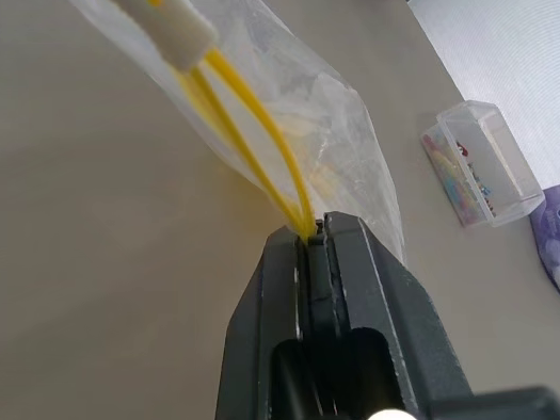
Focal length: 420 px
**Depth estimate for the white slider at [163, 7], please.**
5.2 cm

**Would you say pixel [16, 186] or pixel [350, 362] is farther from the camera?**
Pixel [16, 186]

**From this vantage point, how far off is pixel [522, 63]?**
68.2 cm

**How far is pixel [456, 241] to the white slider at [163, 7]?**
32.0 cm

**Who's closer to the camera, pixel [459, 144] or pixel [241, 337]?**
Pixel [241, 337]

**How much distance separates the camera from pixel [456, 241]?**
32.9 cm

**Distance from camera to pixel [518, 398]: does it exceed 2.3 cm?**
Yep

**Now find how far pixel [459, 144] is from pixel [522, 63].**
39.4 cm

